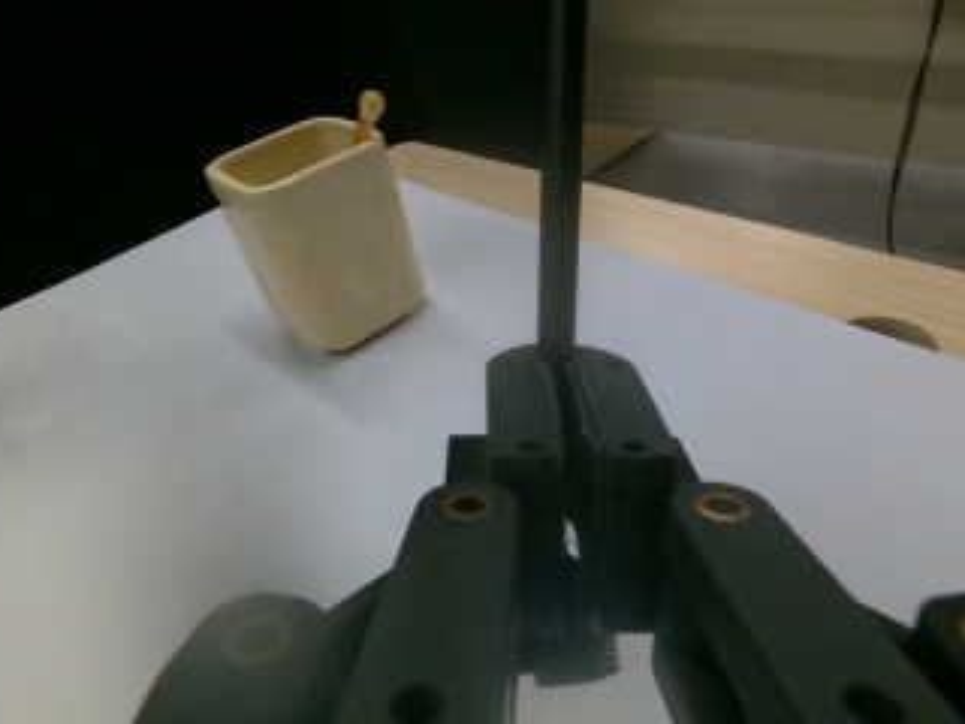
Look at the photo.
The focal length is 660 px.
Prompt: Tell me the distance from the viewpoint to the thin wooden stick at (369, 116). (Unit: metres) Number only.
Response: 0.333

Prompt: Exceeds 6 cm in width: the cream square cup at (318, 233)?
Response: yes

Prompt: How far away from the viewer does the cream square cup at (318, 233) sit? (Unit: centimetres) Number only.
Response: 33.9

